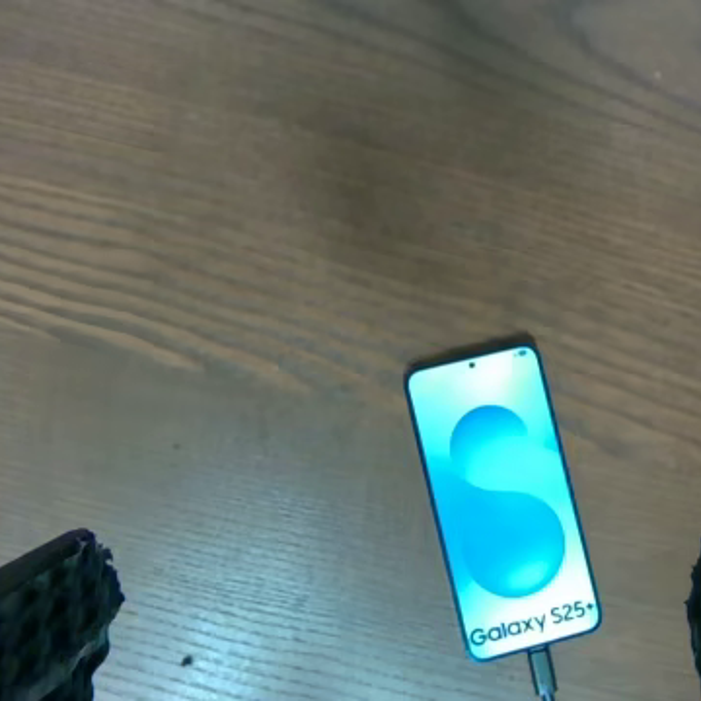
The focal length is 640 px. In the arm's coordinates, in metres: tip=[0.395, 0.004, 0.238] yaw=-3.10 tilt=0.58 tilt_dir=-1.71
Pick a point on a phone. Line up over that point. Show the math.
Phone: pixel (478, 398)
Where the gripper would land: (351, 467)
Error right in the picture ≈ 0.066 m
Error up in the picture ≈ 0.037 m
Picture right, in the arm's axes = (cos(yaw), sin(yaw)) = (cos(-3.10), sin(-3.10)) = (-0.999, -0.042)
Picture up, in the arm's axes = (-sin(yaw), cos(yaw)) = (0.042, -0.999)
Move = error right × picture right + error up × picture up = 0.066 × (-0.999, -0.042) + 0.037 × (0.042, -0.999) = (-0.064, -0.040) m
Goal = tip + move = (0.395, 0.004) + (-0.064, -0.040) = (0.331, -0.036) m
Length of the move = √((-0.064)² + (-0.040)²) = 0.075 m
Lined up already (within 0.02 m)? 0.075 ≥ 0.02, so no
